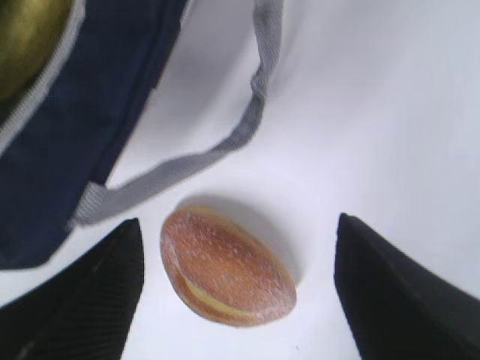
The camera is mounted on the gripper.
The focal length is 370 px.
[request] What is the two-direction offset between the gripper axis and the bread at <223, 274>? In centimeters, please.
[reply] 0.8 left; 9.6 down
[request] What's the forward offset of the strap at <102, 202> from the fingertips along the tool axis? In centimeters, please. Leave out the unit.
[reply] 2.1
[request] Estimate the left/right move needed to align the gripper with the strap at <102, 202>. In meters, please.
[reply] 0.050 left
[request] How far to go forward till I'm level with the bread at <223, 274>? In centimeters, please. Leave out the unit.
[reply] 9.7
